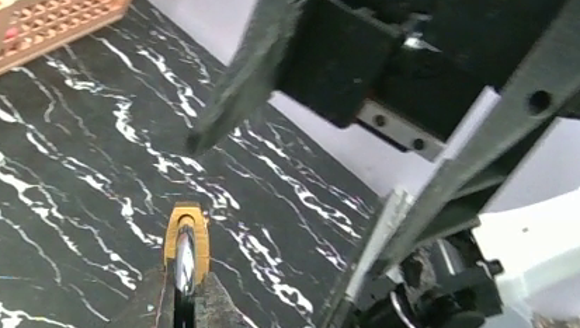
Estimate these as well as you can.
Q: What distance is pixel (278,20) from the camera at? Answer in cm. Roughly is fine.
A: 23
Q: What distance is pixel (48,217) from the camera at? Answer in cm. Roughly is fine.
A: 46
Q: What distance is pixel (242,7) from the camera at? Answer in cm. Roughly is fine.
A: 81
Q: What distance is pixel (21,41) from the camera at? Answer in cm. Roughly is fine.
A: 54
Q: What distance is pixel (285,180) from the camera at? Answer in cm. Roughly is fine.
A: 71
Q: What distance is pixel (261,96) from the camera at? Answer in cm. Roughly is fine.
A: 26
Q: What's the camera depth reading for pixel (73,178)? Answer in cm. Roughly is fine.
A: 51
